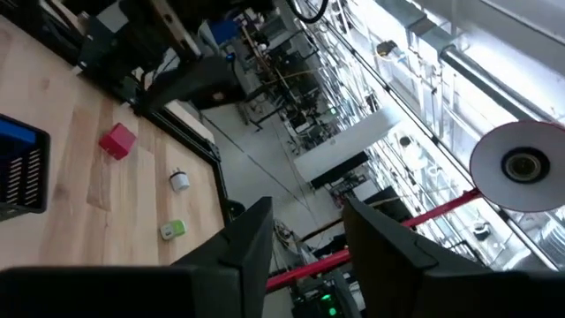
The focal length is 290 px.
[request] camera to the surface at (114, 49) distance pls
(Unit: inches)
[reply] 22.4 inches.
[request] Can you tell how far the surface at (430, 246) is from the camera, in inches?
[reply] 2.7 inches.
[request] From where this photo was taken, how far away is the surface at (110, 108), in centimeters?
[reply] 56.8 centimeters.
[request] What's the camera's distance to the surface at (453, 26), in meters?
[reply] 3.399 meters.
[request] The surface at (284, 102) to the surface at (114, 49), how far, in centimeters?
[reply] 495.5 centimeters.
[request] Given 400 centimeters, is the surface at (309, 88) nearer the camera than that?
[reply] No.
